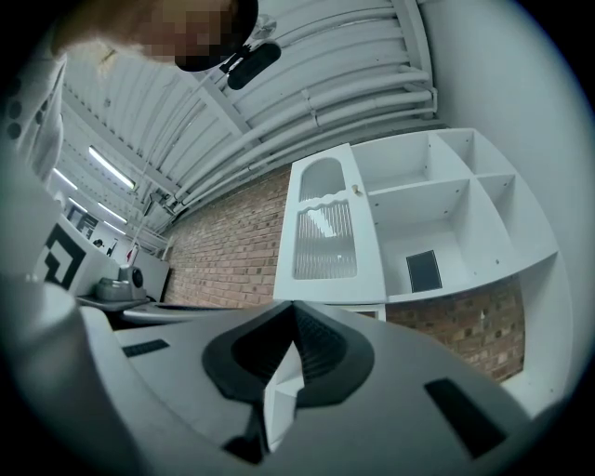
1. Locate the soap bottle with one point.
Not visible.
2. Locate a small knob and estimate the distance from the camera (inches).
(354, 189), 16.1 in
